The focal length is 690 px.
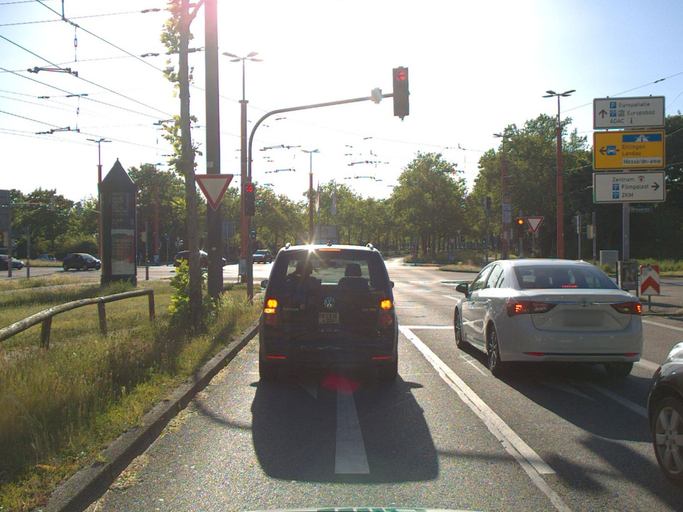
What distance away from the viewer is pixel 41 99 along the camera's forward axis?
22.0m

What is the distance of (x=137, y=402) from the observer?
20.5ft

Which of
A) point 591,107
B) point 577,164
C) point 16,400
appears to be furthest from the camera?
point 577,164

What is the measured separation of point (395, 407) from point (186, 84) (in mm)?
7369

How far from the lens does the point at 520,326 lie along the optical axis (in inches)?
329

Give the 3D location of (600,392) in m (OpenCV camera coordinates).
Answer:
(2.91, 1.46, 7.77)

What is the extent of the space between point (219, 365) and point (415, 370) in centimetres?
258

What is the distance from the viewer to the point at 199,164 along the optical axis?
1270cm

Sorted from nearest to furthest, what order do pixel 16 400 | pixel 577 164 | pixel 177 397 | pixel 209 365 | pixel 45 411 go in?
pixel 16 400, pixel 45 411, pixel 177 397, pixel 209 365, pixel 577 164

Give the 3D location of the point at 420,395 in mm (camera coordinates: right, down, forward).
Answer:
(862, 1461, 7570)

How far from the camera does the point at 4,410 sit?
5.01m

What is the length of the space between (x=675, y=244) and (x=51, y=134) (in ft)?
210

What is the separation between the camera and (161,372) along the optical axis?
7891 mm

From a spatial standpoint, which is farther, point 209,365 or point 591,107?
point 591,107

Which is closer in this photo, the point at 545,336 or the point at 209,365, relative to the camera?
the point at 545,336

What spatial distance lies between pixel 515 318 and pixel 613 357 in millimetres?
1189

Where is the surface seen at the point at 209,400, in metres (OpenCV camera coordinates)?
(-1.42, 1.49, 7.43)

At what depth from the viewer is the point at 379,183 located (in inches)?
1593

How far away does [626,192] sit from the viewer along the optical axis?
22.4 m

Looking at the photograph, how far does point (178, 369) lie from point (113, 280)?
18803 millimetres

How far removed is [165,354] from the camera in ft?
28.7

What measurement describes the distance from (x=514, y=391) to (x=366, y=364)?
1.73 meters

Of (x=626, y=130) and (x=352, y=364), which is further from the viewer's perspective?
(x=626, y=130)
